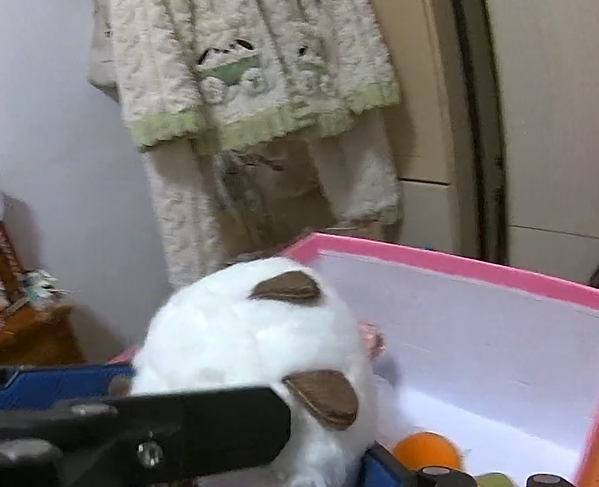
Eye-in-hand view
[request] what depth is point (62, 445) at
Roughly is fine. Reply in plain English.
[reply] About 69 millimeters from the camera.
[request] Please report the distance between the lens and the knitted cardigan at (239, 35). Roughly is fine. Reply in plain English.
[reply] The depth is 845 millimeters.
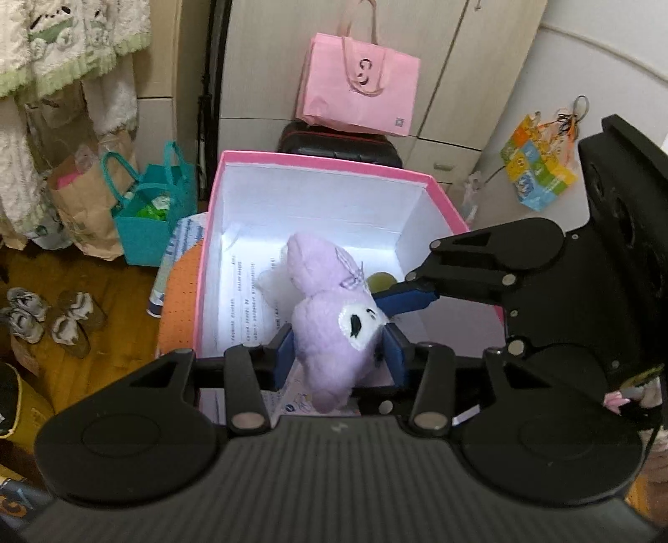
[request] what depth is point (198, 44) at
Roughly is fine. Reply in plain English.
[reply] About 823 millimeters from the camera.
[request] Please report the distance between the lens and the pink paper bag at (359, 90). Roughly is fine. Reply in plain English.
[reply] The depth is 773 millimeters.
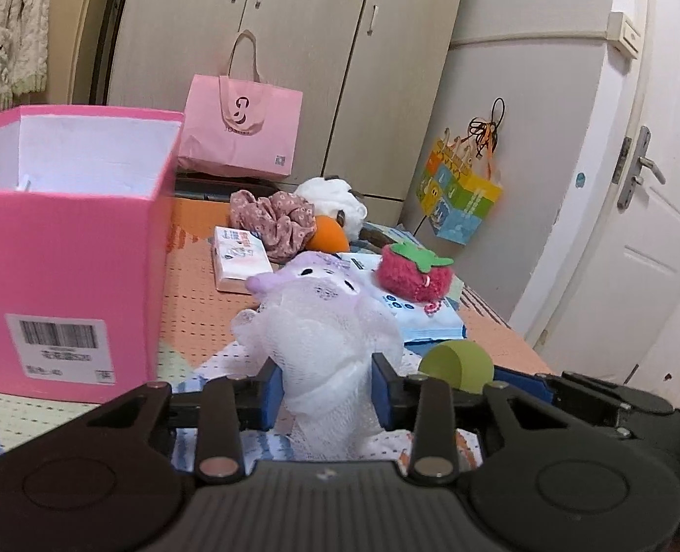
[request] what depth is the floral scrunchie at (271, 218) at
Roughly is fine. Reply in plain English.
[reply] About 355 millimeters from the camera.
[request] Please report the distance between the lens and the pink tote bag at (241, 130). Roughly is fine. Reply in plain English.
[reply] The depth is 892 millimeters.
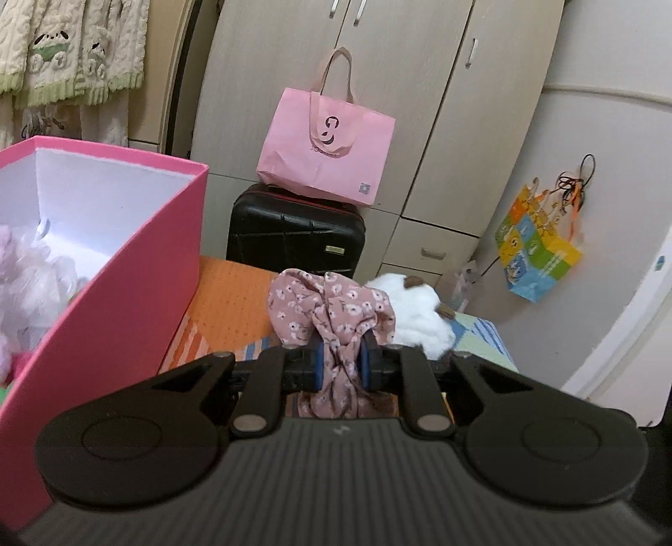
[request] what depth is the pink floral cloth at (331, 313) at
Roughly is fine. Reply in plain English.
[reply] About 144 millimeters from the camera.
[request] Please report the distance between the lens and point (431, 245). Roughly is fine. Reply in plain English.
[reply] The depth is 1103 millimeters.
